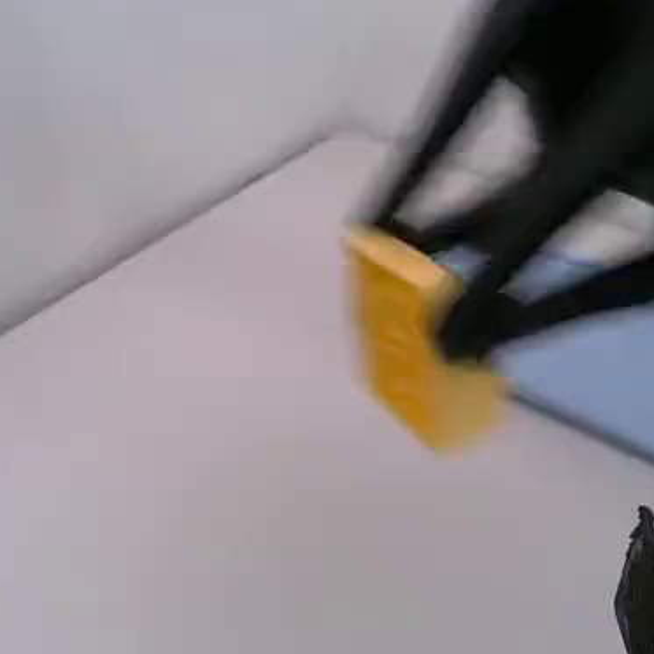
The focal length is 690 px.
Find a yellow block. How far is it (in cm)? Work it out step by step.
Location: (447, 400)
Opposite edges: (372, 229), (461, 443)
Apparent size = √((461 - 372)² + (443 - 229)²) = 232 px
Physical size ≈ 5.5 cm
Distance from the camera = focal length × physical size / apparent size = 690 × 5.5 / 232 = 16.4 cm
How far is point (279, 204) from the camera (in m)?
0.757
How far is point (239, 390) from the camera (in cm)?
49.3
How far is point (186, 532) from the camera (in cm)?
38.7
